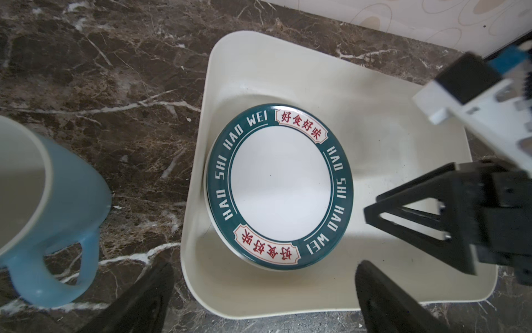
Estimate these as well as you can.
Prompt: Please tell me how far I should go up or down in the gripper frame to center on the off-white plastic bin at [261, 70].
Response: 3.3 inches up

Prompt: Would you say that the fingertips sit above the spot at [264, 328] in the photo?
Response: yes

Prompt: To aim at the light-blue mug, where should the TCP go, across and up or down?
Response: 4.7 inches left, 1.1 inches up

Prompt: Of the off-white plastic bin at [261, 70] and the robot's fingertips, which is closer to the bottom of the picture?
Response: the robot's fingertips

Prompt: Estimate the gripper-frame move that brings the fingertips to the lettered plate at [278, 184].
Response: 0.8 inches right, 1.3 inches down, 5.2 inches forward

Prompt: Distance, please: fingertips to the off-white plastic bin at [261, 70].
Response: 9.1 inches

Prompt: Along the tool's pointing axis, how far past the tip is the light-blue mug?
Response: 1.2 inches

